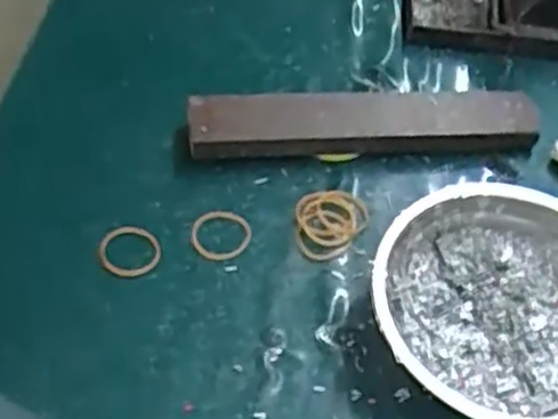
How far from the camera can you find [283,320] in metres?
0.396

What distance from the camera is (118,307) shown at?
0.396 m

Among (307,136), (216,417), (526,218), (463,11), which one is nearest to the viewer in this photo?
(216,417)

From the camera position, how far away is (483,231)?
1.348ft

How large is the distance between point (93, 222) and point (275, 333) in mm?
111

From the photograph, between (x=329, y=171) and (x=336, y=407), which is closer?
(x=336, y=407)

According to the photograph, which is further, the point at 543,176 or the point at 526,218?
the point at 543,176

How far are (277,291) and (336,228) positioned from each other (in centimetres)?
4.9

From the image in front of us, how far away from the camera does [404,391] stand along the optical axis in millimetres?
374

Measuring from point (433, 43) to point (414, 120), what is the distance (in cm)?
8.2

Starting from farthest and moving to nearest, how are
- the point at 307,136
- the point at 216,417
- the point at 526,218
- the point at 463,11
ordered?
the point at 463,11 → the point at 307,136 → the point at 526,218 → the point at 216,417

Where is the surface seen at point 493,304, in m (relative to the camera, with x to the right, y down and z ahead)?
(0.106, 0.047, 0.398)

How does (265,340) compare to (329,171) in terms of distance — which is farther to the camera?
(329,171)

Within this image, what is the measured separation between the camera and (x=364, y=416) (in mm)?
366

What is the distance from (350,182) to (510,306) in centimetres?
10.8

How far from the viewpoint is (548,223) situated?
0.400 metres

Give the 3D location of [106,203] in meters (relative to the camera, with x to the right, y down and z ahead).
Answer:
(-0.090, -0.003, 0.427)

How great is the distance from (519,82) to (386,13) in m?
0.103

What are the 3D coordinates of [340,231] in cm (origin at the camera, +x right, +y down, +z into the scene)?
(3.2, 1.1, 42.8)

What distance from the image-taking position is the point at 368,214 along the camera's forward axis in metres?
0.439

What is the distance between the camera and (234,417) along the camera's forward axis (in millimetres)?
364

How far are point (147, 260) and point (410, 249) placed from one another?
0.131 metres

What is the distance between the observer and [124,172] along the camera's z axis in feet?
1.437
